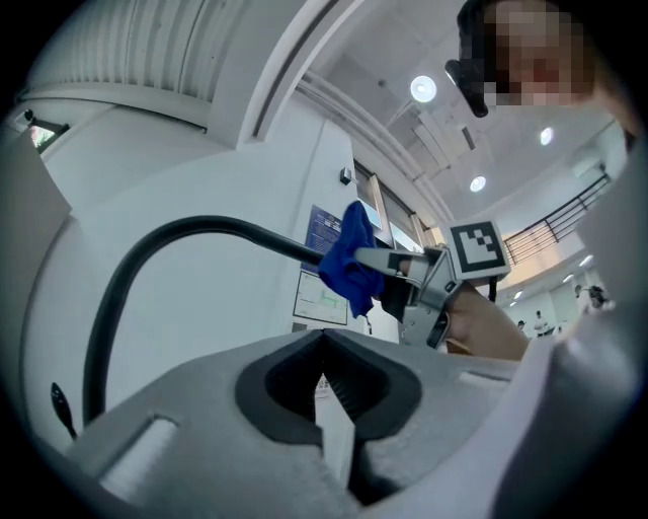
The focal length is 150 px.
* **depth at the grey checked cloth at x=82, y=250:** not in frame
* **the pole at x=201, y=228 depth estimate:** 148 millimeters
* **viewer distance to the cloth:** 223 millimeters
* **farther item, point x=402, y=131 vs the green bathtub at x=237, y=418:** no green bathtub in view
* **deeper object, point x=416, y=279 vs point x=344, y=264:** point x=344, y=264
